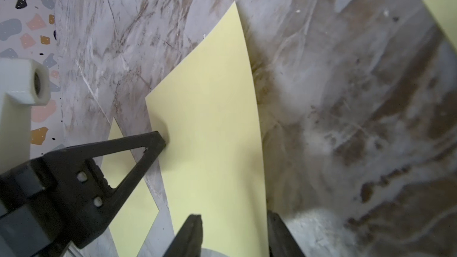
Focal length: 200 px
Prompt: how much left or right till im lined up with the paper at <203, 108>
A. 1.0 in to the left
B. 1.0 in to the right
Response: A.

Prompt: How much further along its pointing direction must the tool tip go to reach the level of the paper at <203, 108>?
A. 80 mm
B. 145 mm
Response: A.

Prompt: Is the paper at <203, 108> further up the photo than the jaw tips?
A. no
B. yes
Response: B.

